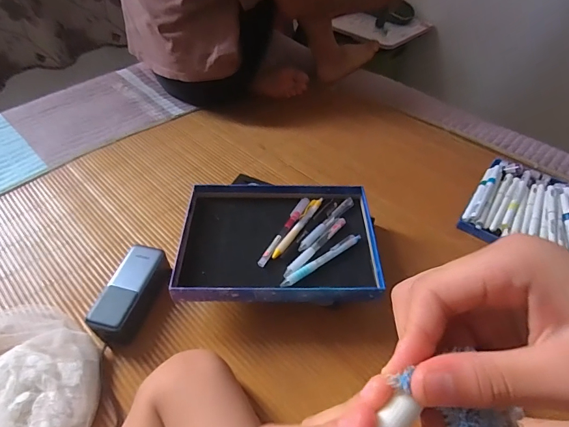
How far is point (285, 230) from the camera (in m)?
0.545
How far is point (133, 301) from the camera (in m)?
0.493
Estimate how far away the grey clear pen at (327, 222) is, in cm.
55.7
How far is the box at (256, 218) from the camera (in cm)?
53.9
